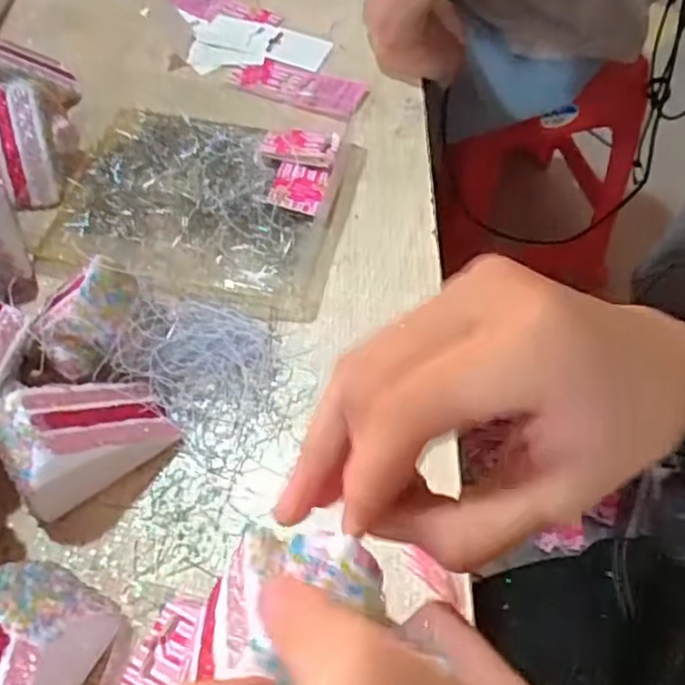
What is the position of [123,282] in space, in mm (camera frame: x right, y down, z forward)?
(-132, -36, 411)

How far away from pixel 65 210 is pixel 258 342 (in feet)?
0.616

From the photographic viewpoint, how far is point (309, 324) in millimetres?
452

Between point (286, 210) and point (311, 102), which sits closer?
point (286, 210)

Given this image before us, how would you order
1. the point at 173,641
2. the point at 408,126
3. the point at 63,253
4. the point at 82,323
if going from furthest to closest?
1. the point at 408,126
2. the point at 63,253
3. the point at 82,323
4. the point at 173,641

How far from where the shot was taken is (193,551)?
1.246 feet

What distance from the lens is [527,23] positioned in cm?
71.9

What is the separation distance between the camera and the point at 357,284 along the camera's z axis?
46.6 centimetres

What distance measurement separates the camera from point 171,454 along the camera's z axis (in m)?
0.403

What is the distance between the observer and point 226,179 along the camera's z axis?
49.8 cm

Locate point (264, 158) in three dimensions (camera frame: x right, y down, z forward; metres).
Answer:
(-0.058, -0.138, 0.505)

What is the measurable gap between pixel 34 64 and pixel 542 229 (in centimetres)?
115.4

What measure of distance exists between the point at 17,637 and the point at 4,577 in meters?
0.031

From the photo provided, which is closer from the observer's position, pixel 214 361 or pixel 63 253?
pixel 214 361

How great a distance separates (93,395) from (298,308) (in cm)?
14.0

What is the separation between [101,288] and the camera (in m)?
0.402

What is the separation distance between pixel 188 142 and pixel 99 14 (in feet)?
0.624

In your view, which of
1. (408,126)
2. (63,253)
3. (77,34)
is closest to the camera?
(63,253)

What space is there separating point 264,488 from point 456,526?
230 millimetres

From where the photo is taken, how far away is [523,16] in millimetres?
711

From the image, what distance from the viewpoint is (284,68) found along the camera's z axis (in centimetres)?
57.7

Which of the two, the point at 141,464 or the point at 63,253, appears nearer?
the point at 141,464

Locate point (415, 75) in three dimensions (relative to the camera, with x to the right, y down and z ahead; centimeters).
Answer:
(6.3, -23.0, 57.4)
